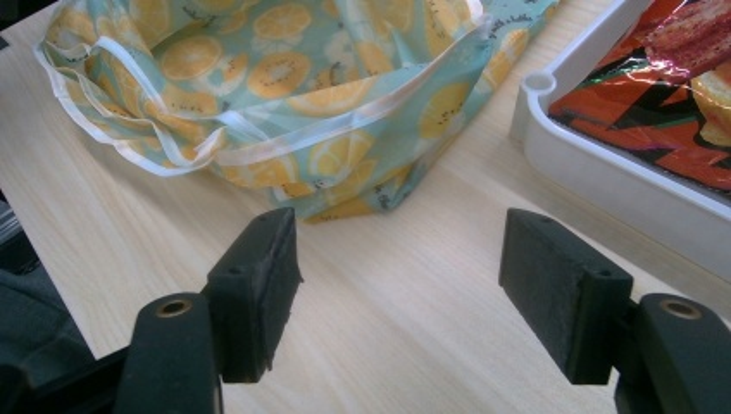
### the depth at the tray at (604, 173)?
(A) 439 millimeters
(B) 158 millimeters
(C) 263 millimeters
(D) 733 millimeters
B

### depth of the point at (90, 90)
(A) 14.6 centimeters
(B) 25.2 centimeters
B

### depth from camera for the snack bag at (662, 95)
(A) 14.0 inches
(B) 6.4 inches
B

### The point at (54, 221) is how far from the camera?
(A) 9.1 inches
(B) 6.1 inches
A

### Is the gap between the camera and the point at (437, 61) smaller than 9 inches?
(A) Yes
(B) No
A

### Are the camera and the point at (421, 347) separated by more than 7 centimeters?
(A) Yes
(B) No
A

